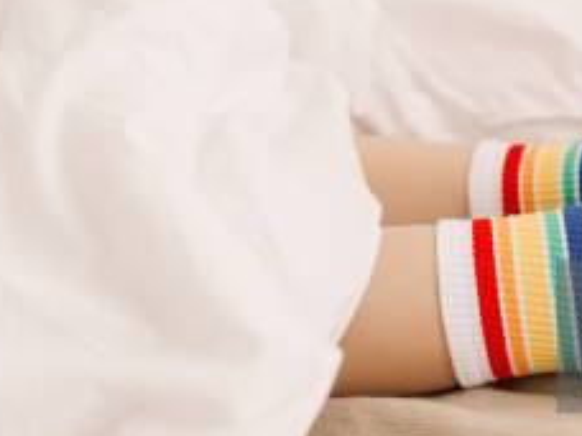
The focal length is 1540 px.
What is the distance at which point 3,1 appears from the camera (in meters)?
0.87

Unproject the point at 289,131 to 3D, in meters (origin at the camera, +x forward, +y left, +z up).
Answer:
(0.80, 0.00, 0.04)

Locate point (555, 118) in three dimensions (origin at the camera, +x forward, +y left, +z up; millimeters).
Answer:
(1031, -179, 67)

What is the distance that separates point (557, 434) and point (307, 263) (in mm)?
137

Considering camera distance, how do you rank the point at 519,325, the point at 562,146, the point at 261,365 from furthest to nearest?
the point at 562,146, the point at 519,325, the point at 261,365

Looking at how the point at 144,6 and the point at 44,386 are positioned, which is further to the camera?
the point at 144,6

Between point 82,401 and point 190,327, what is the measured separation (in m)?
0.05

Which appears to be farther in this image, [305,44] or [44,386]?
[305,44]

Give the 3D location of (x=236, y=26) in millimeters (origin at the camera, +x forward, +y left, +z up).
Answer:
(824, 29, 102)

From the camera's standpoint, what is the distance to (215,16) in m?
0.81

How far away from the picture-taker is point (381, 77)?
993 millimetres

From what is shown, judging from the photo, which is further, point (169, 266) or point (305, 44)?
point (305, 44)

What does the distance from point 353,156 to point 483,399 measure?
5.6 inches

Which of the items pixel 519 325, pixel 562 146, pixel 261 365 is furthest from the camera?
pixel 562 146

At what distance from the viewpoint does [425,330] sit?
75 centimetres

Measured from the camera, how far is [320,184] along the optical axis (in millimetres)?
759

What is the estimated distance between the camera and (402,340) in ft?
2.46

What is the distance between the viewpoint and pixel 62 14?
0.78 meters

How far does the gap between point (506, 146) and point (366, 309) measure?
20cm

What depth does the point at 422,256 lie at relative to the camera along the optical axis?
0.77 metres

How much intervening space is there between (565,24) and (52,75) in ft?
1.41

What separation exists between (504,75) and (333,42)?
0.47 feet

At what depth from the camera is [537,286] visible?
75 centimetres
